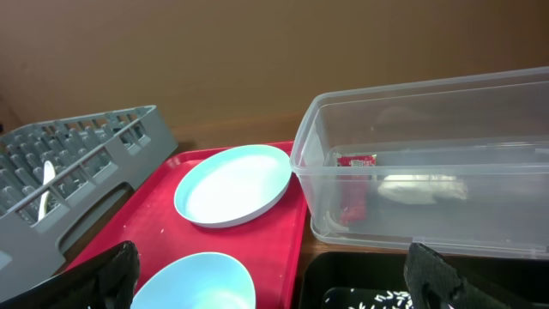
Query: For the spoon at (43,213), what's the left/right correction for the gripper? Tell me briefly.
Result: My estimate is 31.3 centimeters to the left.
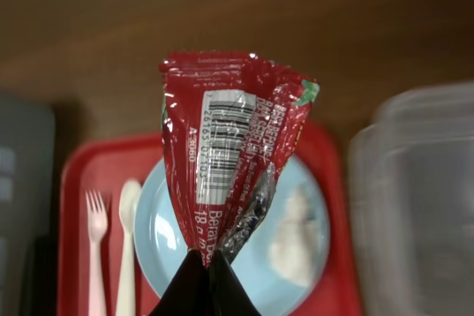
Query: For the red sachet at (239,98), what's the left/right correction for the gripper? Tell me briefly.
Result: My estimate is 1.2 centimeters to the right.
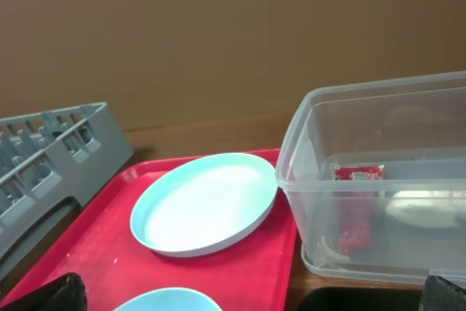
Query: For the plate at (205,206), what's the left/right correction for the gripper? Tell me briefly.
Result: My estimate is 6.1 centimeters to the left.
